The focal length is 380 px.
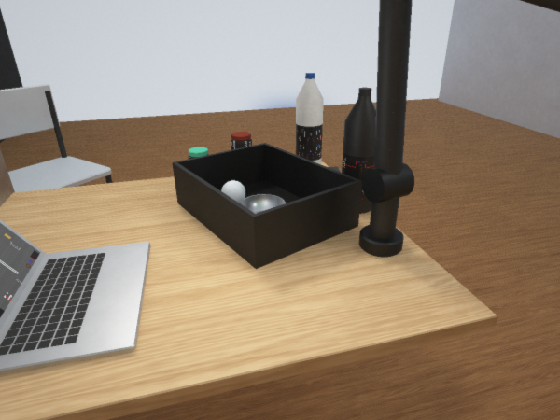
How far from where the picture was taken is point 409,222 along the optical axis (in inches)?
94.03

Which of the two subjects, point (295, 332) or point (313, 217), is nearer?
point (295, 332)

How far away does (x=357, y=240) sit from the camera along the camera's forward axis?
885 mm

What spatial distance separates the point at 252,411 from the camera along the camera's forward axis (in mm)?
1249

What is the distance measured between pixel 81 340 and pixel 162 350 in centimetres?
12.8

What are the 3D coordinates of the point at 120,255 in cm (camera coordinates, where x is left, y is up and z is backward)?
(33.6, -9.6, -81.9)

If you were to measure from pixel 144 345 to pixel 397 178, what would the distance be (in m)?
0.54

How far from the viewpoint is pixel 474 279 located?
6.095 ft

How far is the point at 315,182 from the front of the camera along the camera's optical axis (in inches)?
40.15

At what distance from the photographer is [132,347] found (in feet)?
1.93

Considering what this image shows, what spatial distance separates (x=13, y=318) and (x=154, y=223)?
37.8cm

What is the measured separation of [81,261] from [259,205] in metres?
0.43

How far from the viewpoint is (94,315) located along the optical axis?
0.65 m

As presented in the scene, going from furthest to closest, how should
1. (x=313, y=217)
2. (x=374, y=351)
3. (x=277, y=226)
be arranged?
(x=313, y=217), (x=277, y=226), (x=374, y=351)

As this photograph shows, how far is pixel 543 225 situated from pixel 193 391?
249.6cm

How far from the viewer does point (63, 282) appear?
735mm

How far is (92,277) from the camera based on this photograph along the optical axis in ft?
2.45

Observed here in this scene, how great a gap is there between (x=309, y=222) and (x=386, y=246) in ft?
0.56

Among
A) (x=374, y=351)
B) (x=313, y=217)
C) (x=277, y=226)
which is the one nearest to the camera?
(x=374, y=351)

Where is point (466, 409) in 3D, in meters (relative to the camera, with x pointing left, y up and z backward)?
(-0.602, -0.643, -1.243)

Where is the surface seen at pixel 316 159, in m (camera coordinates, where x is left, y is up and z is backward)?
(-0.123, 0.169, -1.274)

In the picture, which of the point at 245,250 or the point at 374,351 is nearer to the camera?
the point at 374,351
